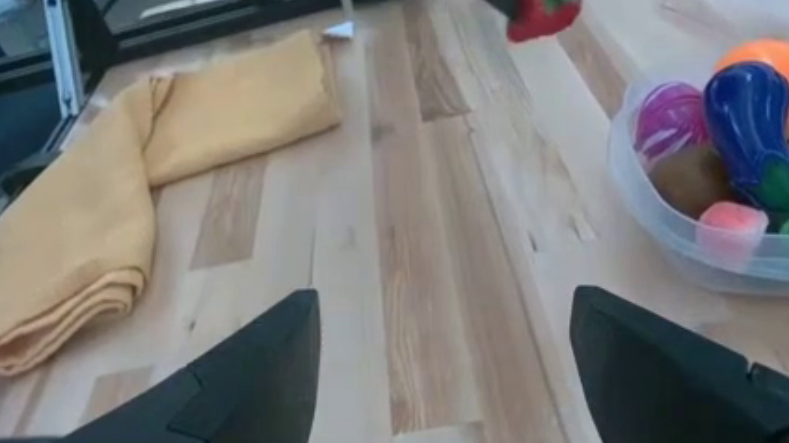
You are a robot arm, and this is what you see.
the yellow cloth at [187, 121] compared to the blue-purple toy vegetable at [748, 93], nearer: the blue-purple toy vegetable
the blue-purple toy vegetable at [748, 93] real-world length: 6.9 centimeters
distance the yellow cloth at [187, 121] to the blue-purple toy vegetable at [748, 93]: 45.3 centimeters
